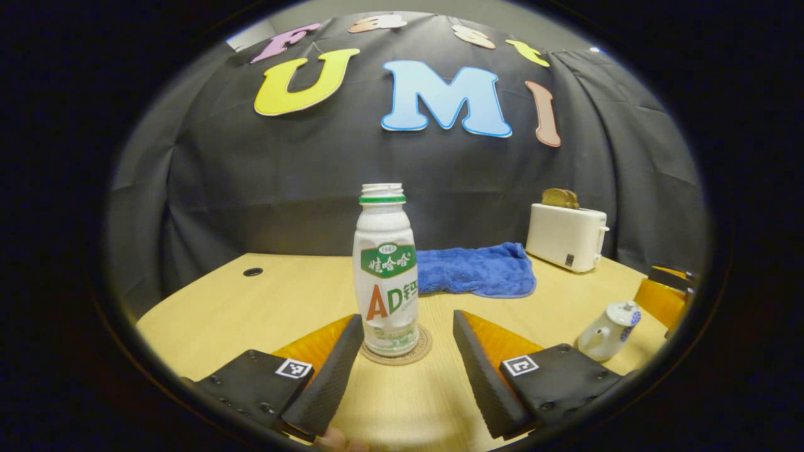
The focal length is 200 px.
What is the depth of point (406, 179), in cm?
51.4
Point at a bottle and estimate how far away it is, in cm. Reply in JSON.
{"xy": [384, 252], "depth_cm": 16.0}
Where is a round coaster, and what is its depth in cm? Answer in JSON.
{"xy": [414, 355], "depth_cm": 20.2}
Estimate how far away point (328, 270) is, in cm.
47.1
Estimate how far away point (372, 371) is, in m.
0.174
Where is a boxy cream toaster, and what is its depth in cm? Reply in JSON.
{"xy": [565, 230], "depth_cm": 40.4}
